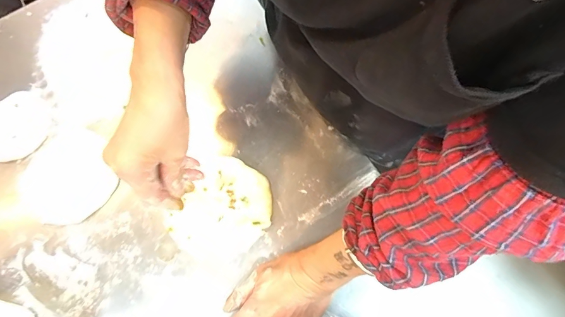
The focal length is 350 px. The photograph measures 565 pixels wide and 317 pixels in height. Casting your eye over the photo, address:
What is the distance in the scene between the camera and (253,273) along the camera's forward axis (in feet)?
1.339

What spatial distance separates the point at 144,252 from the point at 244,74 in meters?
0.272

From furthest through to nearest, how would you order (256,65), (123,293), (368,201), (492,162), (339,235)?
(256,65) > (123,293) > (339,235) > (368,201) > (492,162)

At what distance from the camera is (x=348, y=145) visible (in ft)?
1.536

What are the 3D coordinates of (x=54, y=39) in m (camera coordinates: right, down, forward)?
(-0.349, -0.182, 0.539)

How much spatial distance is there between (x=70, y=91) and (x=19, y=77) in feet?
0.243

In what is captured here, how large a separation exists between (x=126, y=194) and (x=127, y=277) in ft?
0.349

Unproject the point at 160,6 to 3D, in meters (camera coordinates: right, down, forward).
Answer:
(-0.103, -0.129, 0.298)

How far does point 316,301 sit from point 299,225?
91mm

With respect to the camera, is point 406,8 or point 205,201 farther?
point 205,201

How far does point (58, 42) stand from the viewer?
1.768ft

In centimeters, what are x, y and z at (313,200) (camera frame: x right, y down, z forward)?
(3.9, 5.4, 45.2)

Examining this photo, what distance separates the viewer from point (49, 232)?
457 millimetres

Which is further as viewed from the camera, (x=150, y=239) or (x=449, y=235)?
(x=150, y=239)

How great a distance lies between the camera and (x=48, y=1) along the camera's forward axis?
563 millimetres

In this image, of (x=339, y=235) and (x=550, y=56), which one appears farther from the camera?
(x=339, y=235)

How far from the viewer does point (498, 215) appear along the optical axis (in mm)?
194

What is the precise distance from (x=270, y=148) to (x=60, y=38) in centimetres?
37.3

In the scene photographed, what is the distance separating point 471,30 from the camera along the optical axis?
16.2 centimetres

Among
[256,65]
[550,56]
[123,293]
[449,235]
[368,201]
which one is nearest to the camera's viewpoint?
[550,56]

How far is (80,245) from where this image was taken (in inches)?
17.68

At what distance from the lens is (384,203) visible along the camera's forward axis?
0.264 m

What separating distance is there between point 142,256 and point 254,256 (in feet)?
0.457
